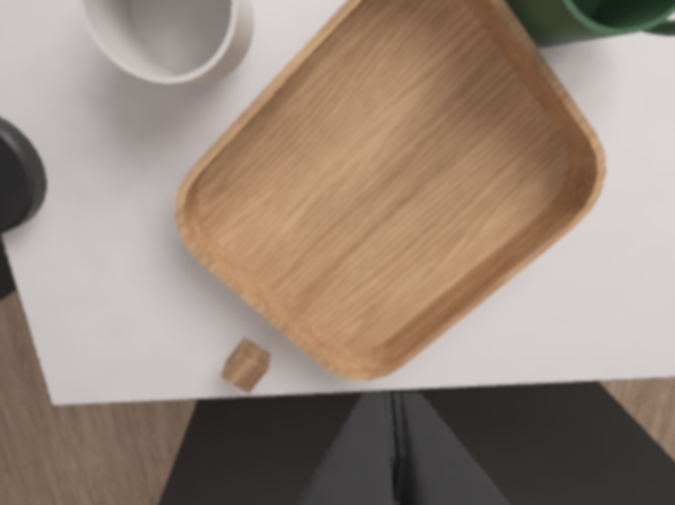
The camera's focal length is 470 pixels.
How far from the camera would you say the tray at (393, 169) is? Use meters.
0.36m
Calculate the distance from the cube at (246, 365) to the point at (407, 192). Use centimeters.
19cm
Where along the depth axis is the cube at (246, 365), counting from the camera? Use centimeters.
39cm
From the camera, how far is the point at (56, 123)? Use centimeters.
35cm
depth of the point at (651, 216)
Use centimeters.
39cm
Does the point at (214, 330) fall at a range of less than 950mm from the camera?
yes
